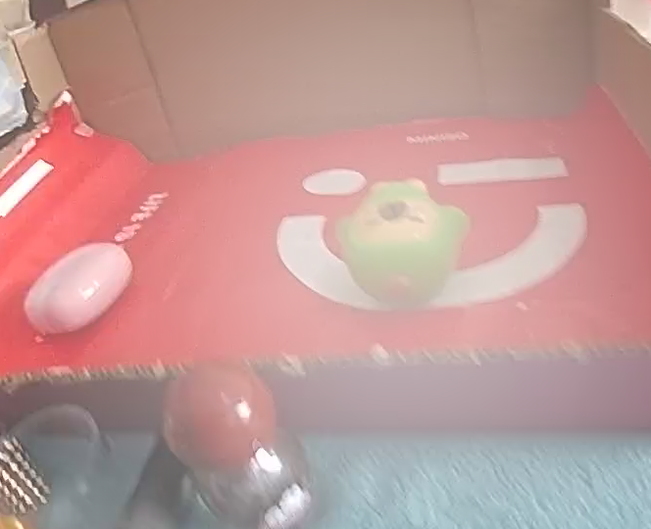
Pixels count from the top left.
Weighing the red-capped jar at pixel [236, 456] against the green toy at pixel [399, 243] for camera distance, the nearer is the red-capped jar.
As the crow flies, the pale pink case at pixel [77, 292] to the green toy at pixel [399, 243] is 14.0 centimetres.
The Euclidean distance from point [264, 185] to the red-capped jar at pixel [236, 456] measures 23.0 centimetres.
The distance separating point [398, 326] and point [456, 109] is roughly 20.6 centimetres.
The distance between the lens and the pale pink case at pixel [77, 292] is 24.6 centimetres.
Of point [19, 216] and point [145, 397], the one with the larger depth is point [19, 216].
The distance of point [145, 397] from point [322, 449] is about 5.5 centimetres.
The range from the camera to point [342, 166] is 34.6 centimetres.
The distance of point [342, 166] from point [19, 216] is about 19.8 centimetres.
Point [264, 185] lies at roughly 33.9 centimetres from the camera.
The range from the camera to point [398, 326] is 21.0 centimetres.
